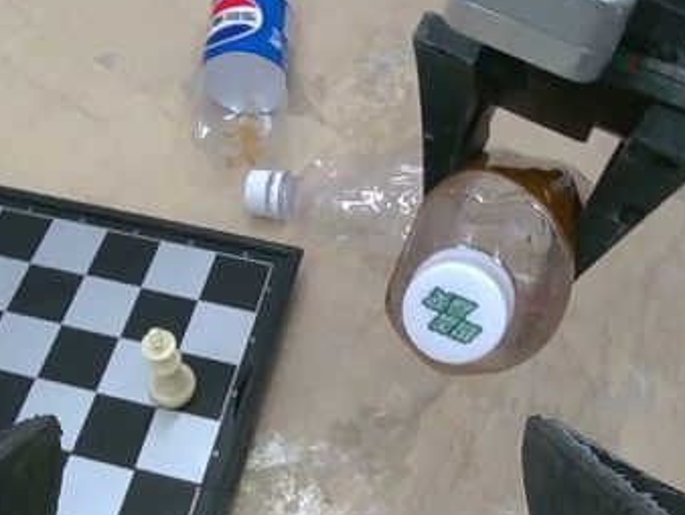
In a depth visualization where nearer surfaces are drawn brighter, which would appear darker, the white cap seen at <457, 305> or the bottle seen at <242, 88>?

the bottle

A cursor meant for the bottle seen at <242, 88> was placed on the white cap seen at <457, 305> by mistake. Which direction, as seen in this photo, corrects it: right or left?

left

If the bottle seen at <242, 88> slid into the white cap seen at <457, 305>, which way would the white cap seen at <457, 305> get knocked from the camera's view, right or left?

right

